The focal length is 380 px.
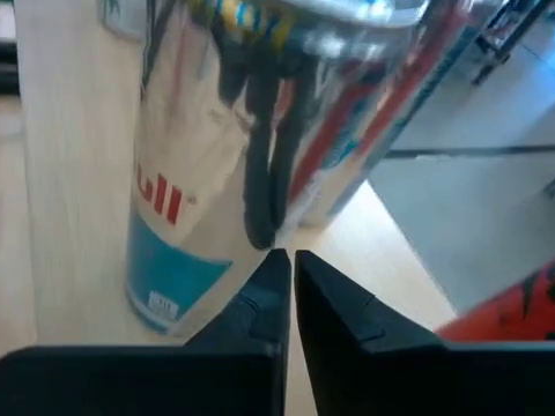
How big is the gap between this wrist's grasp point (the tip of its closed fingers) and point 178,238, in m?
0.038

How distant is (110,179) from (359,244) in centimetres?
13.9

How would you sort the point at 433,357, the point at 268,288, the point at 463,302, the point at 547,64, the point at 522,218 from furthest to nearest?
the point at 547,64 → the point at 522,218 → the point at 463,302 → the point at 268,288 → the point at 433,357

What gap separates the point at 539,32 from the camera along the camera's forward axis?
4.228 meters

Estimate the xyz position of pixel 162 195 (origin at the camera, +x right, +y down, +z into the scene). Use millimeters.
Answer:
(-32, -3, 105)

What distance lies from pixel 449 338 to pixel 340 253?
2.70 inches

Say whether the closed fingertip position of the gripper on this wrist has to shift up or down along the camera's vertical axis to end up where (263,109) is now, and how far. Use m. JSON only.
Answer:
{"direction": "up", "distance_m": 0.040}

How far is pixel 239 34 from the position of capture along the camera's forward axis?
2.88 inches

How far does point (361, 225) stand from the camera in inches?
8.94

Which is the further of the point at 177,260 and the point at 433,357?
the point at 177,260

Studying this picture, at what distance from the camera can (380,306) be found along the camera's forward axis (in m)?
0.072

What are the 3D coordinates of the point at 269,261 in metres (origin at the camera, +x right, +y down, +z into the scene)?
(-0.002, 0.013, 0.095)

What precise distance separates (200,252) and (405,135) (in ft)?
7.743

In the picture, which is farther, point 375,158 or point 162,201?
point 375,158

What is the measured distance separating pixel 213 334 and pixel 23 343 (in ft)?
0.868

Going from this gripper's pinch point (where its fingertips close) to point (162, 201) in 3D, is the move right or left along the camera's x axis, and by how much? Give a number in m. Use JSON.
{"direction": "left", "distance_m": 0.039}

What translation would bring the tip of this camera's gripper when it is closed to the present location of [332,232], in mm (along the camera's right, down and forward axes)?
(24, -3, 106)

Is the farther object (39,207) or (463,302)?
(463,302)

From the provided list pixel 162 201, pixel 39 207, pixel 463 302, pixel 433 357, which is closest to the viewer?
pixel 433 357

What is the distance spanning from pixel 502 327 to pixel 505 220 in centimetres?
227.4

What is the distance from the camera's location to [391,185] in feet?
6.361

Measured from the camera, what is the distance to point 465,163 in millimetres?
2319

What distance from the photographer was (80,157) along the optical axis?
0.621ft

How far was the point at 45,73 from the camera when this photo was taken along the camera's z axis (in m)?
0.218

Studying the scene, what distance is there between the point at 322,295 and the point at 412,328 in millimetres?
19

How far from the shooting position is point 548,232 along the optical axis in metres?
2.132

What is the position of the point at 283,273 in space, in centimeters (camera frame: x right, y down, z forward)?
(0.1, 1.5, 8.8)
